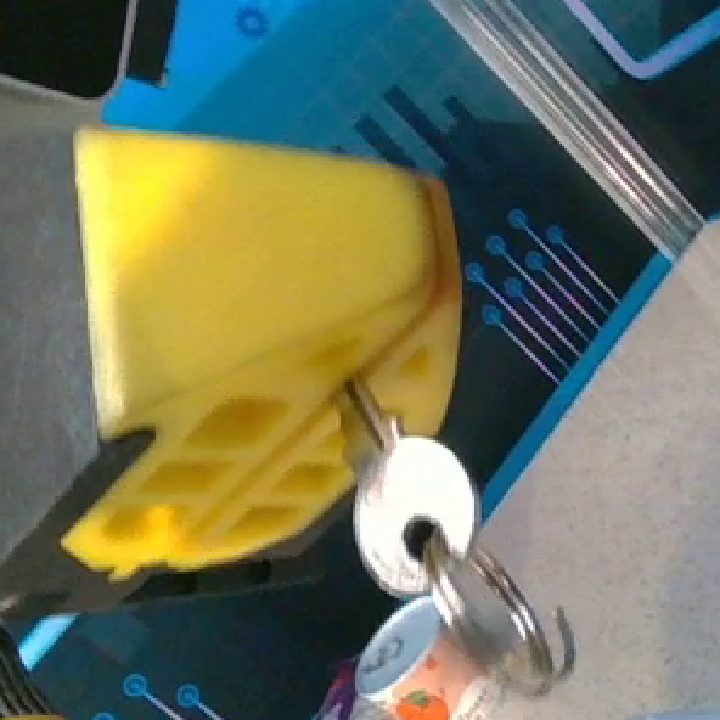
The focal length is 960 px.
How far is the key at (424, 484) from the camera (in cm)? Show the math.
True size ≈ 1.3 cm
Edge pixels: (356, 490), (472, 481)
Size in pixels = √((472 − 356)² + (490 − 481)²) = 116 px
Distance from the camera = focal length × true size ÷ size in pixels = 960 × 1.3 ÷ 116 = 10.8 cm
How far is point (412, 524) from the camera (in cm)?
10.2
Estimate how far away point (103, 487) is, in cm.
10.5
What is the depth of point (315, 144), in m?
0.849
